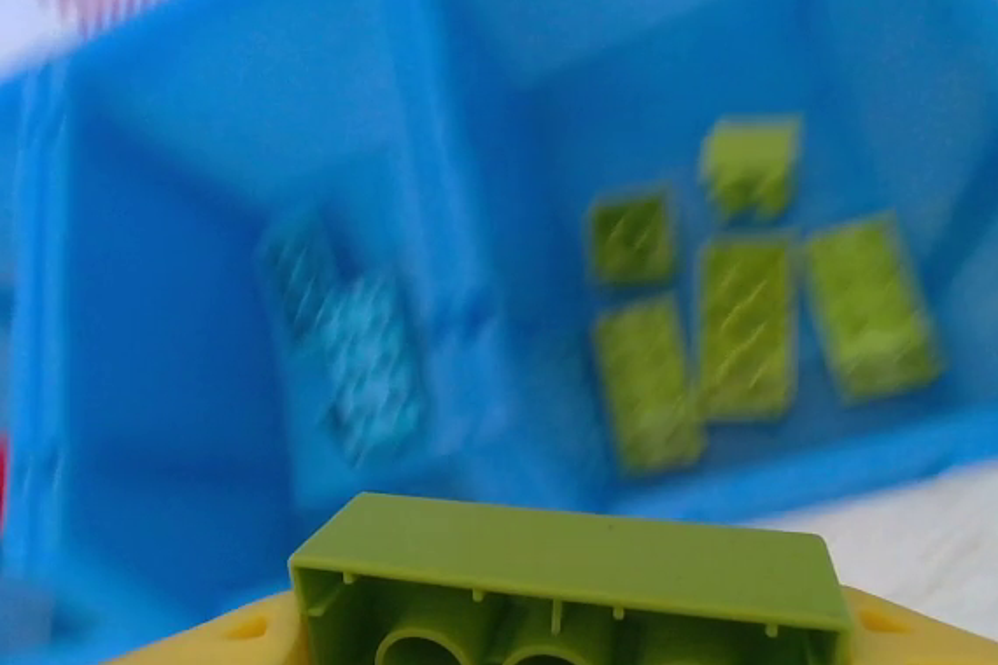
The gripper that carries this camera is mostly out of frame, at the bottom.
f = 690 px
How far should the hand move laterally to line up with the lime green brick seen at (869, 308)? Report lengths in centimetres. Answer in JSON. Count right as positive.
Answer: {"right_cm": 11.1}
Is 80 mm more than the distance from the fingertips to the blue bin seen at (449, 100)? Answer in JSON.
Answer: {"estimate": false}
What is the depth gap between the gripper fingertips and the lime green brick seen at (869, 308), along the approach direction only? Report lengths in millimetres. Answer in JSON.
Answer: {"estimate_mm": 162}
